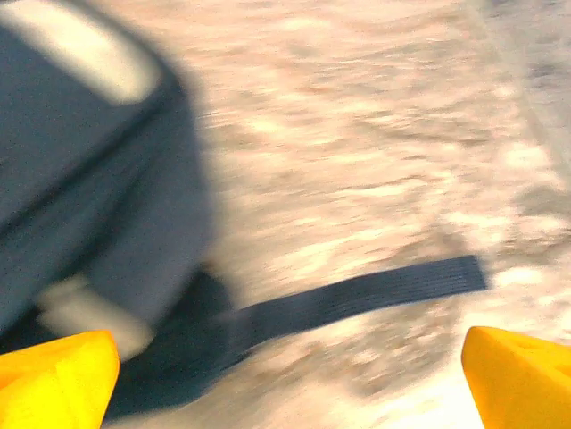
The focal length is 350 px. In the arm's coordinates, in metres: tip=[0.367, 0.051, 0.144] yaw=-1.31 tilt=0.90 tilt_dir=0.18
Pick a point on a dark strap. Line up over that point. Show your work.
Dark strap: at (357, 299)
Going straight down, the gripper lands at: (271, 363)
Offset right in the image: about 0.051 m
Offset up in the image: about 0.036 m
Image right, in the arm's axes = (cos(yaw), sin(yaw)) = (cos(-1.31), sin(-1.31)) = (0.258, -0.966)
Image up, in the arm's axes = (-sin(yaw), cos(yaw)) = (0.966, 0.258)
Move = offset right * image right + offset up * image up = 0.051 * (0.258, -0.966) + 0.036 * (0.966, 0.258) = (0.048, -0.040) m
Target = tip + move = (0.367, 0.051) + (0.048, -0.040) = (0.415, 0.011) m
Distance to move = sqrt(0.048^2 + (-0.040)^2) = 0.062 m
Already lined up (within 0.02 m)? 0.062 >= 0.02, so no
